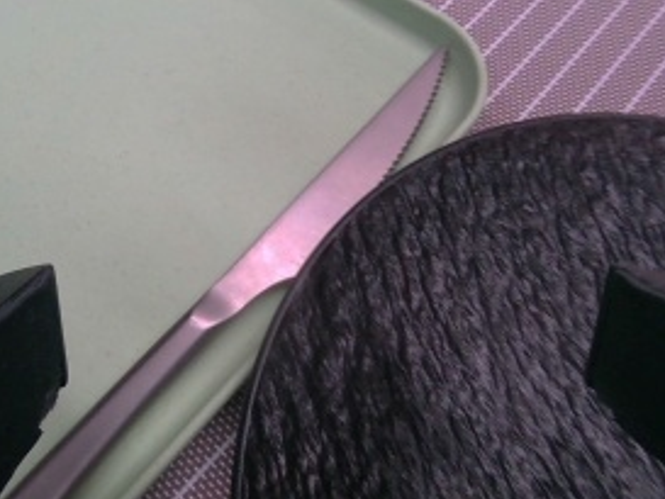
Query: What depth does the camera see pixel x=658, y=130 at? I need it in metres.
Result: 0.165 m
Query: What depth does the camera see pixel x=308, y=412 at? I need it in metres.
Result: 0.128 m
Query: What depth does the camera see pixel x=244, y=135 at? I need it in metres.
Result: 0.183 m
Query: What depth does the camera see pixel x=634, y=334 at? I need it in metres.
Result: 0.086 m
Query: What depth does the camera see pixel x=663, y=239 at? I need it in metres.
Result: 0.160 m
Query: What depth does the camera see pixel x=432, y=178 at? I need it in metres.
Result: 0.155 m
